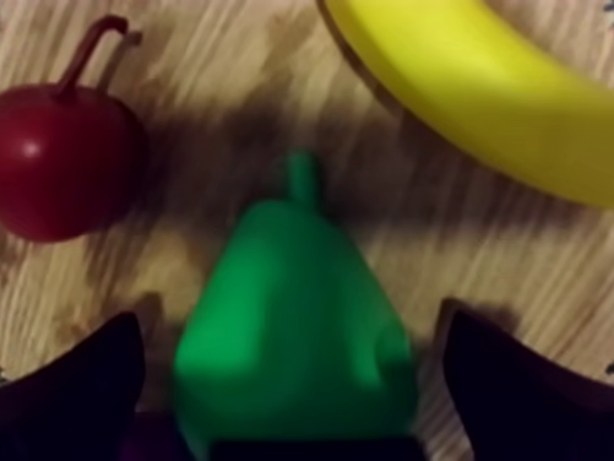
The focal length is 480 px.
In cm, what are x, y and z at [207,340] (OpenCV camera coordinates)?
(-2.5, 2.7, 11.4)

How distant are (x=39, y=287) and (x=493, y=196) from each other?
172 mm

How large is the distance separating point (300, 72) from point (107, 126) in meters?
0.060

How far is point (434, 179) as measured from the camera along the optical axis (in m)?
0.145

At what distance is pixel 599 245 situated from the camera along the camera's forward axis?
0.141m

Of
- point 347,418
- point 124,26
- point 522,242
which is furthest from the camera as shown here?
point 522,242

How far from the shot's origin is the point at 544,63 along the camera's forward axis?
100 millimetres

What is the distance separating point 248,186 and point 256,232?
3.0cm

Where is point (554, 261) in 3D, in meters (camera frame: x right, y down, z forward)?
(0.085, 0.010, 0.147)

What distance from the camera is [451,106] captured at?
104 mm

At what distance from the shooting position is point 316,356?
4.10 inches

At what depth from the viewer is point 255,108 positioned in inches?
5.67

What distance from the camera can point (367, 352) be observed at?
10.8 centimetres

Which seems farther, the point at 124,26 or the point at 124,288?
the point at 124,288

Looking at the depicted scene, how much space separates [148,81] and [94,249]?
0.212 feet

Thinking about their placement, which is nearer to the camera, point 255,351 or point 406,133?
point 255,351

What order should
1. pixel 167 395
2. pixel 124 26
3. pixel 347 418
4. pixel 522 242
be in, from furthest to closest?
pixel 167 395 → pixel 522 242 → pixel 124 26 → pixel 347 418

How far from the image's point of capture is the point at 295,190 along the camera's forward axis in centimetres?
13.8

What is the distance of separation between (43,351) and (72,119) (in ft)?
0.376

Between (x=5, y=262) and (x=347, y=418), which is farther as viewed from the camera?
(x=5, y=262)

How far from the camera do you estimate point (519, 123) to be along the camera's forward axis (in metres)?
0.101

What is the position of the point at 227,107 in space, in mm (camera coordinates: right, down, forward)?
(-25, -39, 145)

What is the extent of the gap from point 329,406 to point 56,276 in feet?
0.404
